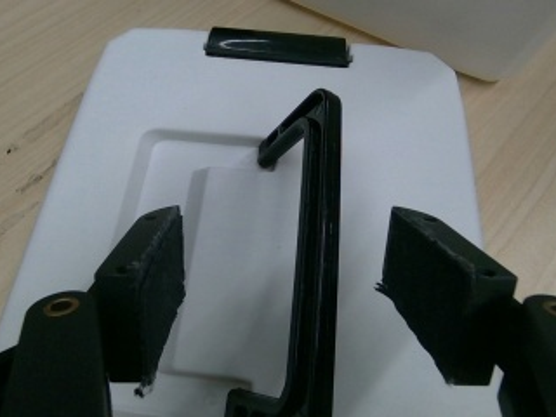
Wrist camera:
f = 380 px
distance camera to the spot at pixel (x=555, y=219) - 19 centimeters
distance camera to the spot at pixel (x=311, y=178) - 11 centimeters
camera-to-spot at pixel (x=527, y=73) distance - 22 centimeters
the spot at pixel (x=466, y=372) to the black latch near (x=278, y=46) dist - 16 centimeters
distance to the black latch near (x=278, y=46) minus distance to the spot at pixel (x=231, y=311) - 5 centimeters
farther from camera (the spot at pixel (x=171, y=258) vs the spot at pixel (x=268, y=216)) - the spot at pixel (x=268, y=216)
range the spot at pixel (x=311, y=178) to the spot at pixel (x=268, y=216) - 4 centimeters
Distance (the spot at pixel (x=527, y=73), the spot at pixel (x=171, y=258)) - 23 centimeters
